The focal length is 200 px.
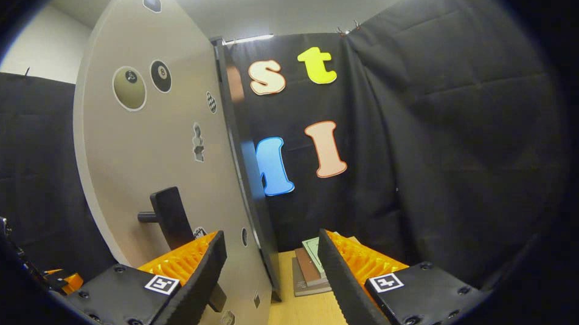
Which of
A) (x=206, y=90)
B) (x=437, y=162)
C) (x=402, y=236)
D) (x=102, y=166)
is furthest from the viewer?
(x=402, y=236)

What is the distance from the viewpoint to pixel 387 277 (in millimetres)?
70

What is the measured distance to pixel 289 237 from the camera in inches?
36.93

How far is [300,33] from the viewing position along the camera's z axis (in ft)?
3.15

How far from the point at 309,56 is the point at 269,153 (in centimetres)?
66.3

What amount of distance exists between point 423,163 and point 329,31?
3.504 feet

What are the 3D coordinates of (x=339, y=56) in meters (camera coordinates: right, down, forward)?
(0.311, -0.700, 0.973)

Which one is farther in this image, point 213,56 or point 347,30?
point 347,30

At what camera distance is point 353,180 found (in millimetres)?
979

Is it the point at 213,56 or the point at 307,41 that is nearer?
the point at 213,56

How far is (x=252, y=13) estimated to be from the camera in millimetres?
888

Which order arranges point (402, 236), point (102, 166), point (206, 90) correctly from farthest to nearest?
point (402, 236)
point (206, 90)
point (102, 166)

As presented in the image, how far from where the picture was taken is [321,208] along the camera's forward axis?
0.96 metres

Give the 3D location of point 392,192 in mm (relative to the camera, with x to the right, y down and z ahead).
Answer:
(540, 180, 910)

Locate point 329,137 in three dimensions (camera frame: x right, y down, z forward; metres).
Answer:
(0.202, -0.140, 0.963)

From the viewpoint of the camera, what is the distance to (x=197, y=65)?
0.31 meters

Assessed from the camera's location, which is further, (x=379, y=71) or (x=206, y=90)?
(x=379, y=71)

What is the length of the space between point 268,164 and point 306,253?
0.48 m

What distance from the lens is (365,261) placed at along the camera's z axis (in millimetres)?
97

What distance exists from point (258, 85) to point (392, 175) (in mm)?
847

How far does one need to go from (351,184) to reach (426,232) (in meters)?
0.51

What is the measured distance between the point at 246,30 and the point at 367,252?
1.29 meters

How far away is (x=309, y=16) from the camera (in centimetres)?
90.9
